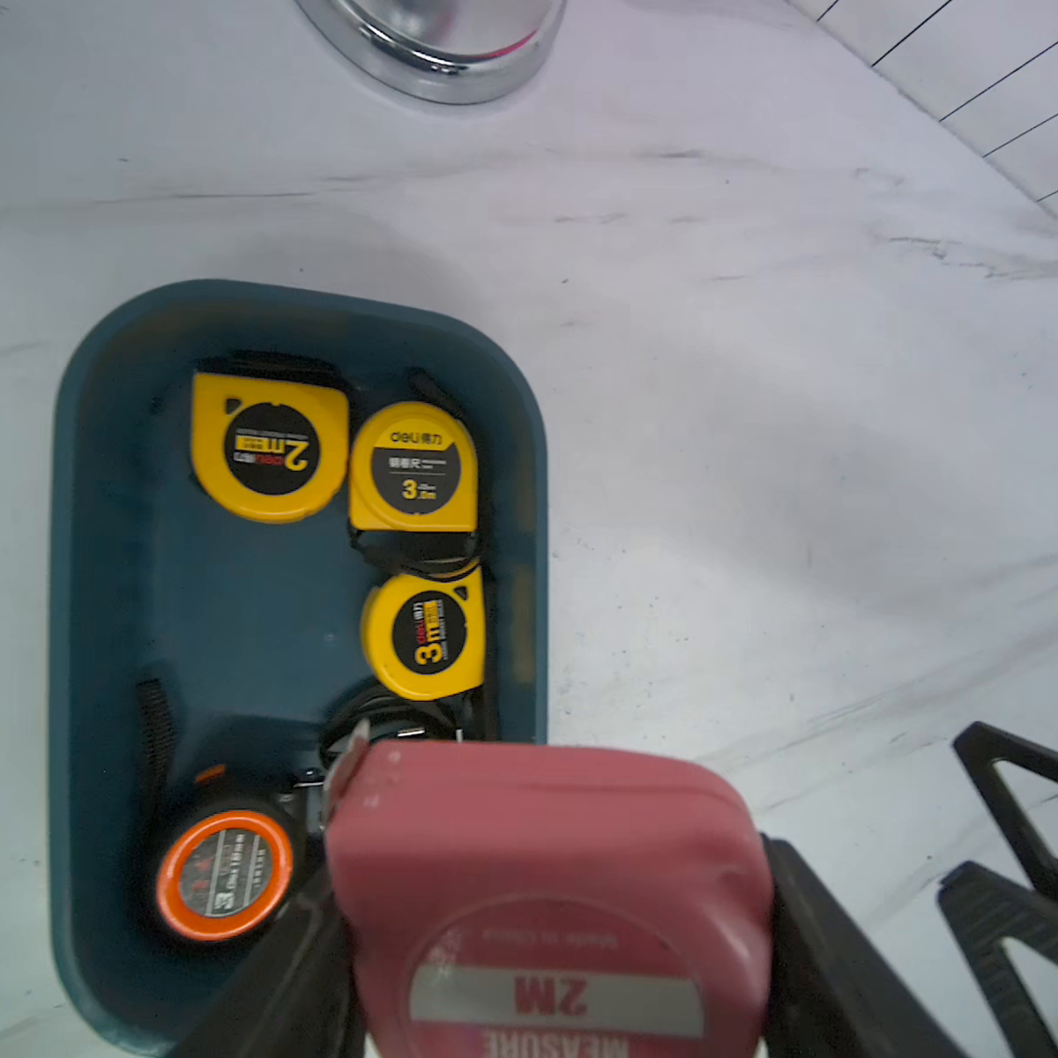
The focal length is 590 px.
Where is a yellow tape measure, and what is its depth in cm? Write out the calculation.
Position in the image: (267, 431)
Edges: (259, 521), (274, 380)
Size in the image = √((274 − 259)² + (521 − 380)²) = 142 px
Real size ≈ 5.4 cm
Depth = focal length × real size ÷ size in the image = 590 × 5.4 ÷ 142 = 22.4 cm
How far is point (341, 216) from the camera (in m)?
0.273
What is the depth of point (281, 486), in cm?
23.9
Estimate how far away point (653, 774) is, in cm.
8.0
